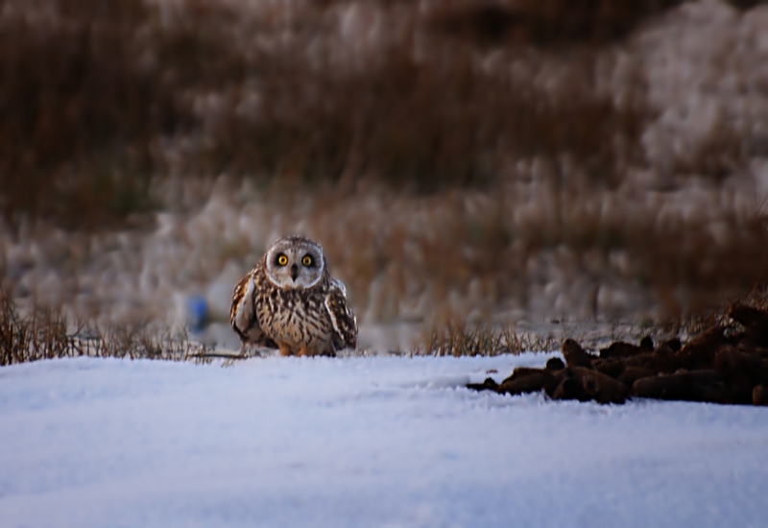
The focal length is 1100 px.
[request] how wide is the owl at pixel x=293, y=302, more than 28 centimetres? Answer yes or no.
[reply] no
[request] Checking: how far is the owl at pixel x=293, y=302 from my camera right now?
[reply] ~161 centimetres
